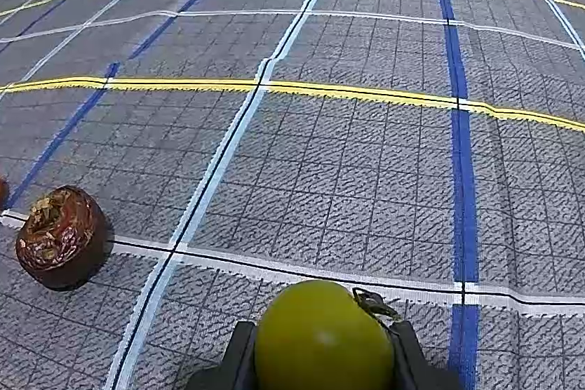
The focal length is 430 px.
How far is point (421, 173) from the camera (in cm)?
17.2
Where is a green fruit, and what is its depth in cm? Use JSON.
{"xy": [323, 350], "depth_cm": 9.3}
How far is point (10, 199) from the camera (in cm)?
17.7
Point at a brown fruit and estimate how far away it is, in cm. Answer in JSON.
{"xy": [63, 236], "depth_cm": 13.6}
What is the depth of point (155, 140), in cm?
19.7
